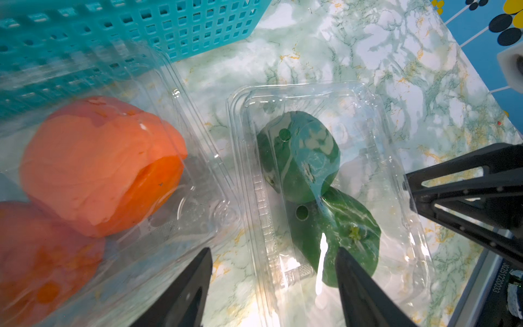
Suppose the wrist-camera picture is spun 180 degrees. Of the green fruit seen at (336, 216) or the orange seen at (102, 164), which ends up closer to the image's bottom?
the orange

If the photo were flipped upside down, which of the green fruit seen at (336, 216) or the orange seen at (102, 164) would end up nearer the bottom edge?
the orange

If a zoomed-in crop is centered on the green fruit seen at (336, 216) and I want it on the orange seen at (102, 164) instead, which way do I slide the crop, left or right?
left

Gripper's leading side when heading for the green fruit seen at (336, 216), camera view: right or left?
right

